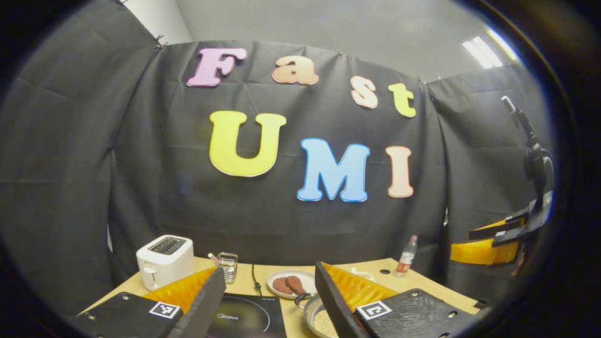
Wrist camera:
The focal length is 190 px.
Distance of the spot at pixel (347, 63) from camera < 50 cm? nope
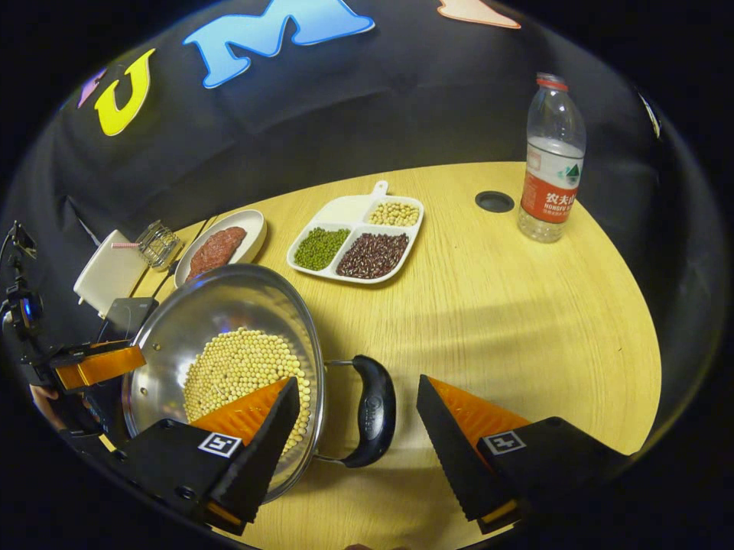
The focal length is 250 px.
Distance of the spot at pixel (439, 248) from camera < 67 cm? yep
